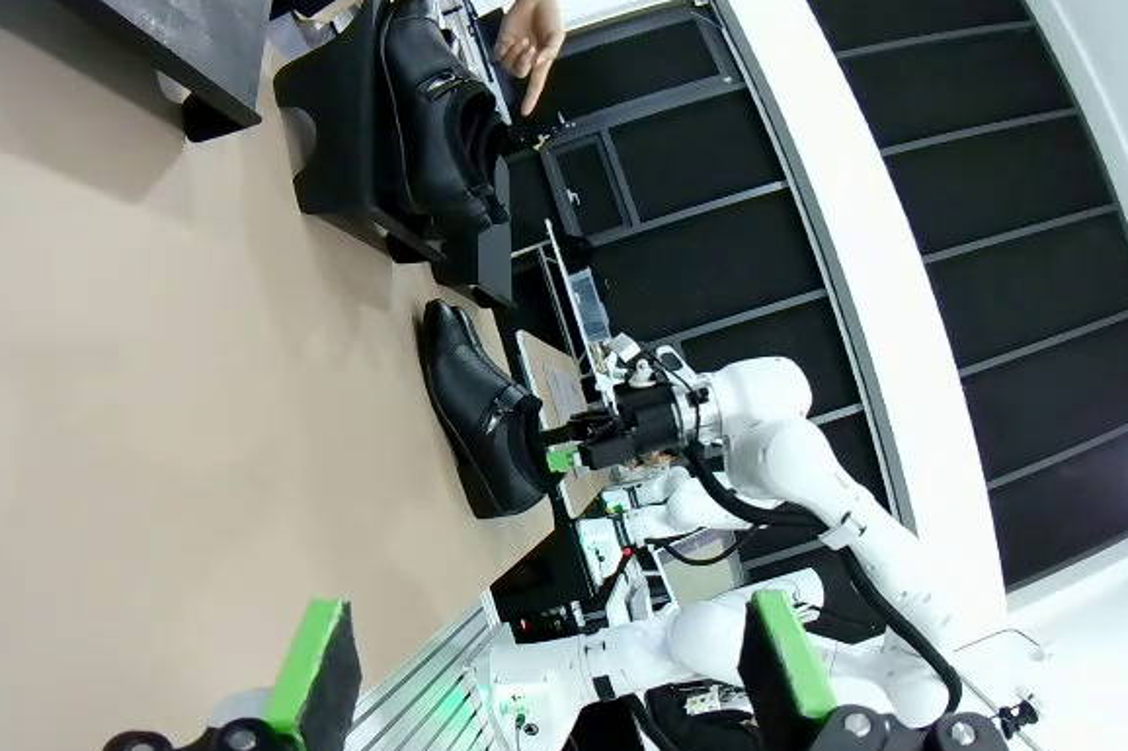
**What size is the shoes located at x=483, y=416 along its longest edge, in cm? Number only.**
25.9

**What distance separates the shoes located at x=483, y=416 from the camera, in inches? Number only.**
31.3

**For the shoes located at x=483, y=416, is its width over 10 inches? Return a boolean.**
false

